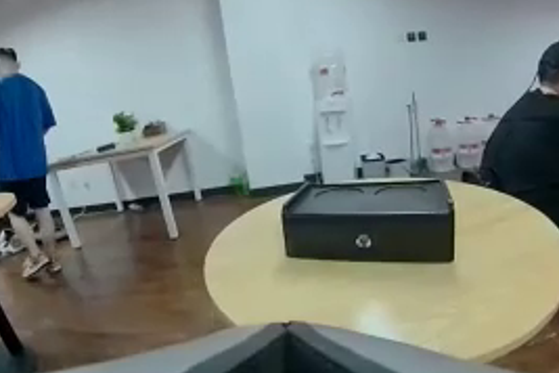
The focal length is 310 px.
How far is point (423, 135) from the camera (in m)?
3.03
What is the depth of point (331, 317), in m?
0.32
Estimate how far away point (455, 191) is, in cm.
61.5
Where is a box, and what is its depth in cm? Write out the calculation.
Position in the image: (367, 221)
Endpoints: (281, 221), (455, 221)
Apparent size = 455 - 281 = 174 px
Physical size ≈ 23.6 cm
Depth = focal length * physical size / apparent size = 310 * 23.6 / 174 = 42.0 cm
